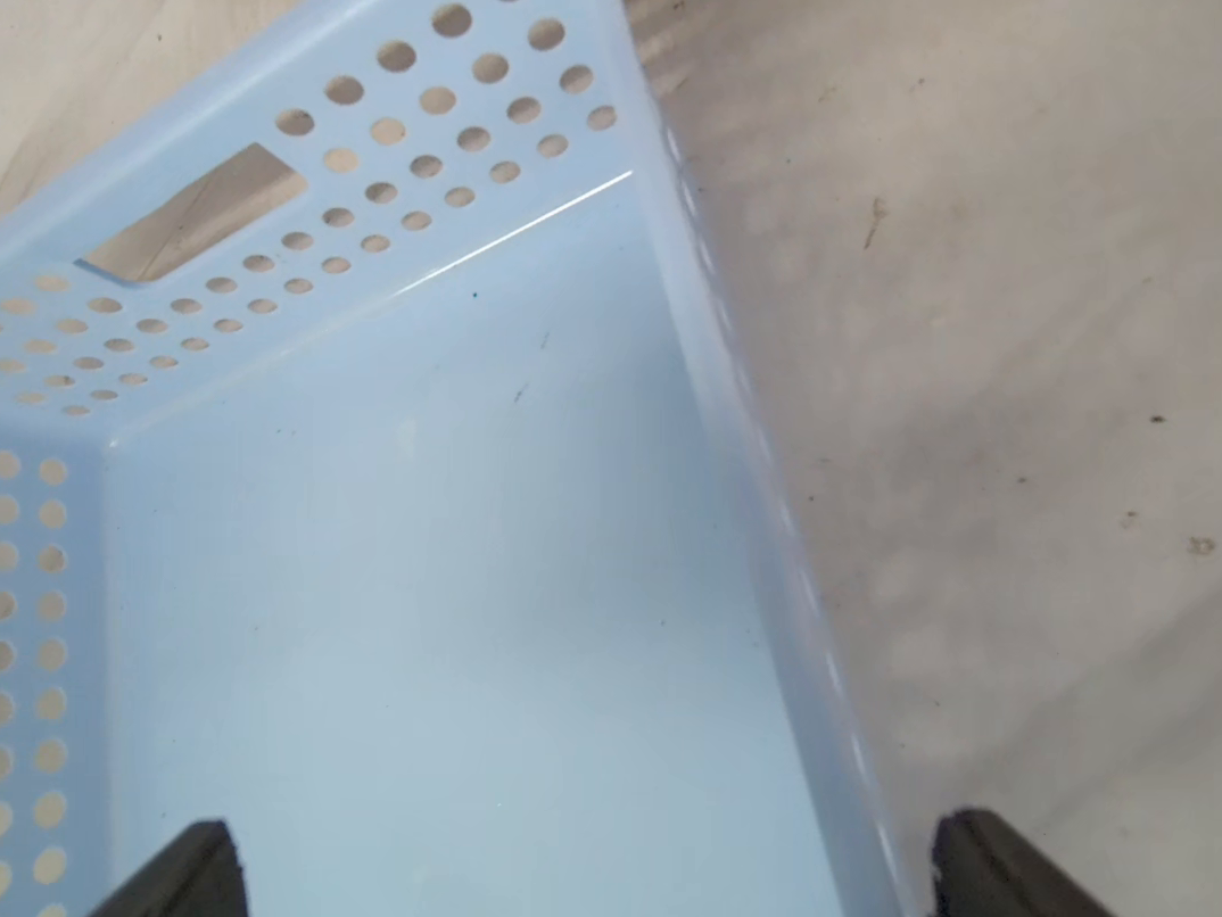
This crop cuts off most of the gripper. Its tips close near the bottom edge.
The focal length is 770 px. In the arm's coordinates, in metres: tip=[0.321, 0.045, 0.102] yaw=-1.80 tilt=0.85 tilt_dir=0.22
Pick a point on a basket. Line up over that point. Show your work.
Basket: at (303, 525)
Where the gripper would land: (759, 771)
Offset right in the image ≈ -0.142 m
Offset up in the image ≈ 0.060 m
Image right, in the arm's axes = (cos(yaw), sin(yaw)) = (cos(-1.80), sin(-1.80)) = (-0.227, -0.974)
Image up, in the arm's axes = (-sin(yaw), cos(yaw)) = (0.974, -0.227)
Move = offset right × image right + offset up × image up = -0.142 × (-0.227, -0.974) + 0.060 × (0.974, -0.227) = (0.091, 0.125) m
Goal = tip + move = (0.321, 0.045) + (0.091, 0.125) = (0.412, 0.170) m
Length of the move = √(0.091² + 0.125²) = 0.155 m
Lined up before the move (within 0.02 m)? 0.155 ≥ 0.02, so no
